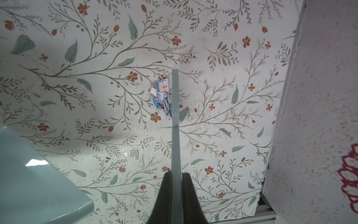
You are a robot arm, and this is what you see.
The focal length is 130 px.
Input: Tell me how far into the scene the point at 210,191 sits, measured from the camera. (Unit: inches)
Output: 11.4
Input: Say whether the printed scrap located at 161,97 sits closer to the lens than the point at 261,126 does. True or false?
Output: True.
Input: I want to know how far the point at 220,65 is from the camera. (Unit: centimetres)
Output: 22.8
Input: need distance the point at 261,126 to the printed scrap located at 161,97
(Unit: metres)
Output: 0.223
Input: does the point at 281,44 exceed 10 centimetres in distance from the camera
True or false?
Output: True.
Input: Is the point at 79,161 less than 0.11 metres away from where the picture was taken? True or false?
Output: False.
